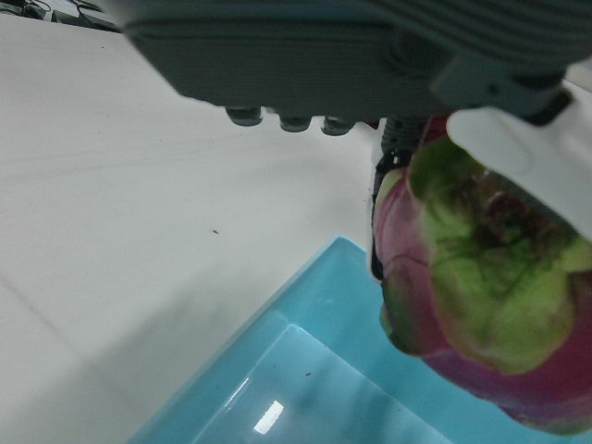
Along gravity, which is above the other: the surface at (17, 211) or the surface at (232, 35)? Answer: The surface at (232, 35) is higher.
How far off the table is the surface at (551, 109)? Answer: It's 26.1 centimeters up.
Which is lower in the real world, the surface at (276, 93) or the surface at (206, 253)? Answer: It's the surface at (206, 253).
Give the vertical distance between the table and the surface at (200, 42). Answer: It's 24.0 centimeters up.
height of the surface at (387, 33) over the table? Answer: It's 25.8 centimeters up.
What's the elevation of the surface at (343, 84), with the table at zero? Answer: Its height is 24.5 centimeters.
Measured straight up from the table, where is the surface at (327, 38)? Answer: It's 25.2 centimeters up.
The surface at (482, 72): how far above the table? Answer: Its height is 26.0 centimeters.
